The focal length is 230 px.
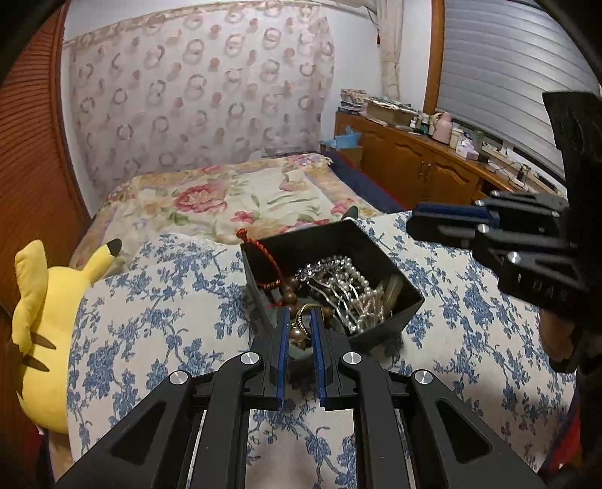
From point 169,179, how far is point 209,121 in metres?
0.847

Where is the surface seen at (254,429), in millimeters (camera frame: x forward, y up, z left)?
(143, -137, 37)

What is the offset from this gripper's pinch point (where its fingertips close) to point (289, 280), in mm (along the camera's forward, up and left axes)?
(96, 11, 11)

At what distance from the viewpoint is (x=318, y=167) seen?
4.062 ft

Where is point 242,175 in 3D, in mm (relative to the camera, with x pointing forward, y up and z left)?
(1153, 431, 310)

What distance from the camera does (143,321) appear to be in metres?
0.204

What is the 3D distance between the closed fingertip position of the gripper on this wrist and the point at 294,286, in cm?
9.0

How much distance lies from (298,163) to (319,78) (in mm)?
1126

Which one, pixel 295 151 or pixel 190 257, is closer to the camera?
pixel 190 257

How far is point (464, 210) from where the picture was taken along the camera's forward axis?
117 millimetres

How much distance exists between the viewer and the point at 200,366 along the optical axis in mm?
179

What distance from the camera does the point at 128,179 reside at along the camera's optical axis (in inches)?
59.48

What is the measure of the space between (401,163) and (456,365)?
1604 mm

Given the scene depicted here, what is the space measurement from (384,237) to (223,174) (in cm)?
107.0

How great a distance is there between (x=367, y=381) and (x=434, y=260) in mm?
293

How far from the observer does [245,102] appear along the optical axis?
158.8cm

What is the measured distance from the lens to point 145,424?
43 millimetres

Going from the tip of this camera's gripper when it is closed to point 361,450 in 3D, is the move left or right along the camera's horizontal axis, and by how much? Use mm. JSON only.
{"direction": "right", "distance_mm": 17}

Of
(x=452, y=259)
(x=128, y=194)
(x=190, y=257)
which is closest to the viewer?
(x=190, y=257)

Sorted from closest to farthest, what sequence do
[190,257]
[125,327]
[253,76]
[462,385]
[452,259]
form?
[462,385], [125,327], [190,257], [452,259], [253,76]

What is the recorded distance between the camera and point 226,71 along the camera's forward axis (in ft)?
4.395

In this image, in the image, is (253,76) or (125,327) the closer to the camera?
(125,327)

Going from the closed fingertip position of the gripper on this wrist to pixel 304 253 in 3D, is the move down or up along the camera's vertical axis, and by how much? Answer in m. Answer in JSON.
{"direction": "up", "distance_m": 0.037}

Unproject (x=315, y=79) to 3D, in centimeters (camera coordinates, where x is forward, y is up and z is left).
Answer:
(161.9, 157.0, -12.7)

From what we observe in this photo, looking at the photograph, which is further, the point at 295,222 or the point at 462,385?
the point at 295,222

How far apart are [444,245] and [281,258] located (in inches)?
6.51

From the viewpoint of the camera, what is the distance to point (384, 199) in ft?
3.351
